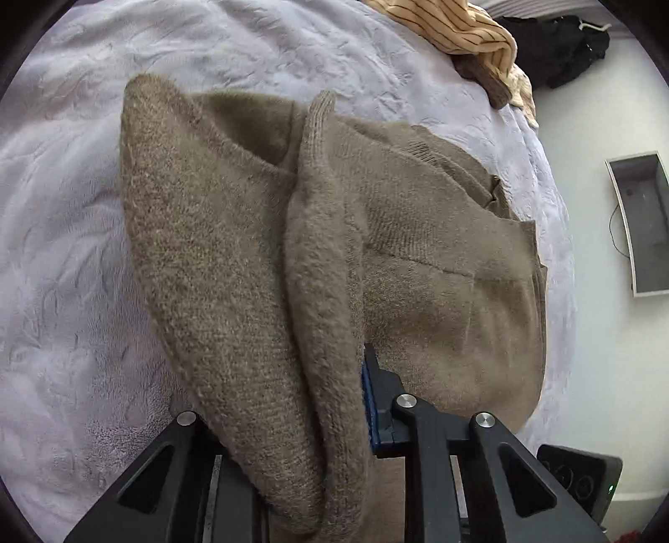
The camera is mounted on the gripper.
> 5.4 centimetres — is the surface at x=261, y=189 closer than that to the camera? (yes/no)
no
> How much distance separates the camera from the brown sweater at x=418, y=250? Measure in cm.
approx. 13.9 centimetres
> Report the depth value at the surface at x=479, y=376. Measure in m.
approx. 0.172 metres
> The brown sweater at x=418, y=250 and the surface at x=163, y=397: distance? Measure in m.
approx. 0.147 metres
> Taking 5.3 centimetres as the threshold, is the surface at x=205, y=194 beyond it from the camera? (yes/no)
yes
